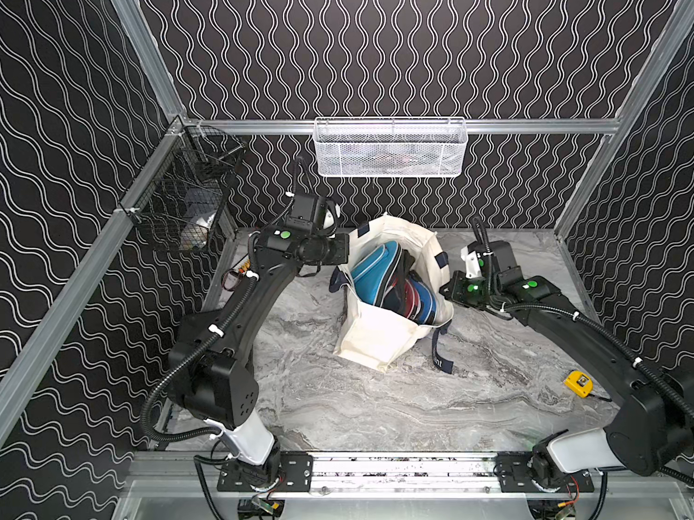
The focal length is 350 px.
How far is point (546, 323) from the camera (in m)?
0.564
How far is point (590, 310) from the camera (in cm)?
108.5
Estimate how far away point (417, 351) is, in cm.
94.4
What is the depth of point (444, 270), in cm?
85.4
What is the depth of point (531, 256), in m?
1.161
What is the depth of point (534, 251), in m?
1.177
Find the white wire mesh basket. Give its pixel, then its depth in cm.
(391, 146), 129.6 cm
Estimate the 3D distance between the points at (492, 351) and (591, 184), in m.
0.616
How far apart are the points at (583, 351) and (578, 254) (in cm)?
80.6
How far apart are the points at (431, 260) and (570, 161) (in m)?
0.570
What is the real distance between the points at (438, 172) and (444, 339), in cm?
46.0
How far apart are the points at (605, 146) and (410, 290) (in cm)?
70.4
